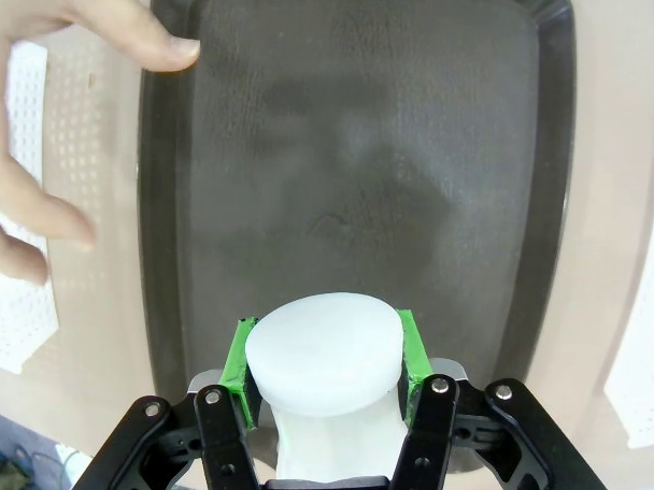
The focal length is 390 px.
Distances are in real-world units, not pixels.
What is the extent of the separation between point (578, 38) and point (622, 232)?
154 millimetres

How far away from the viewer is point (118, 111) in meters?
0.26

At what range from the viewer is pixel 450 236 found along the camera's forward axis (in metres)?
0.26

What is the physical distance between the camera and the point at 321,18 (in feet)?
0.75

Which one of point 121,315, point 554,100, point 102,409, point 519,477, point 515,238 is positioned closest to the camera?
point 519,477

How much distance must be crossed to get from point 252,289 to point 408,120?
16.1 cm

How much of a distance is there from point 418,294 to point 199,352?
180 millimetres

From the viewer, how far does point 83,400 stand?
0.34 m

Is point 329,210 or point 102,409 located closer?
point 329,210

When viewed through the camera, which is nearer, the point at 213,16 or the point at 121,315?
the point at 213,16

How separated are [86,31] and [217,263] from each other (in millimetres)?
226

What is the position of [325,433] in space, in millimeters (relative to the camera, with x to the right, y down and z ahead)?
(0, 59, 112)

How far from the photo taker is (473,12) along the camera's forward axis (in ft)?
0.71

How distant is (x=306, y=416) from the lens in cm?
10.9

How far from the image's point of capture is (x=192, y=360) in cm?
30.1

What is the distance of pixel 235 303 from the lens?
0.935 feet

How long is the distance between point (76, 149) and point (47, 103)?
5.7cm

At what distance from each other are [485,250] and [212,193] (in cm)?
19.6

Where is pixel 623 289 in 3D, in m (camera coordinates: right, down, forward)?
(0.247, 0.036, 0.257)

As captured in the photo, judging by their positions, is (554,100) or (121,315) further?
(121,315)

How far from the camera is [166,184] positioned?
25.7 centimetres

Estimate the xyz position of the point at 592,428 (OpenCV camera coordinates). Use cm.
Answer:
(26.5, 18.1, 29.3)

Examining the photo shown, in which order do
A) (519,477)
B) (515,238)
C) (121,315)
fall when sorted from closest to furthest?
(519,477)
(515,238)
(121,315)
